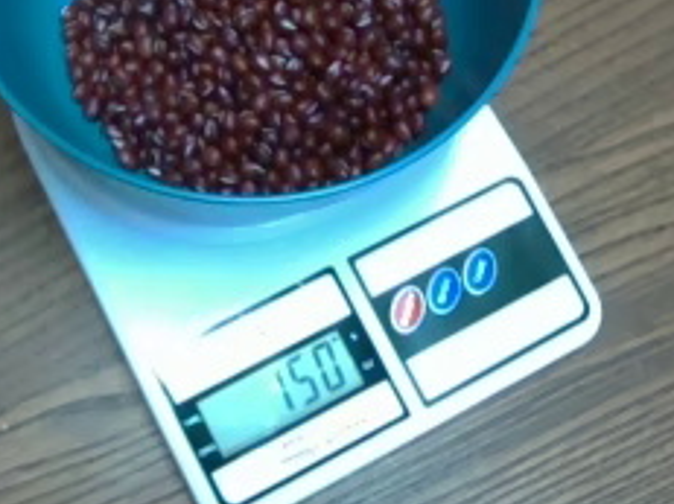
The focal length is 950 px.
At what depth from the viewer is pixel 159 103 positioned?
300mm

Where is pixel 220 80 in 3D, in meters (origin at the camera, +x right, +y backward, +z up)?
(-0.037, -0.296, 0.054)

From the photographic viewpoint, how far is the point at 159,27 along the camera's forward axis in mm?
308

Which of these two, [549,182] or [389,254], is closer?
[389,254]

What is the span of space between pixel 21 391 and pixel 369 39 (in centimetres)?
16.7

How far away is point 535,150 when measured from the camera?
1.205ft

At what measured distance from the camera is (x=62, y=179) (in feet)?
1.039

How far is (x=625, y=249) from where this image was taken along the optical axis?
0.360 metres

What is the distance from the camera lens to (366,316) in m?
0.322

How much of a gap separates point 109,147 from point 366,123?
8.3cm

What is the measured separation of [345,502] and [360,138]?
0.124 metres

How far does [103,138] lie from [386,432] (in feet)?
0.439

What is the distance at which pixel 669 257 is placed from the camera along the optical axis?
1.182ft

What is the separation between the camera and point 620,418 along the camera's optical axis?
0.342 meters

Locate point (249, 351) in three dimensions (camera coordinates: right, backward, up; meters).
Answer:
(-0.029, -0.314, -0.033)

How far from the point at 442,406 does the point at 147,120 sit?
13.5 centimetres

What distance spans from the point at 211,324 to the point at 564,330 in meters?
0.121

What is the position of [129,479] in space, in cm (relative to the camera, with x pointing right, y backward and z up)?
(-7.0, -31.8, -7.7)

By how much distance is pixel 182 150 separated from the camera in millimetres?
295
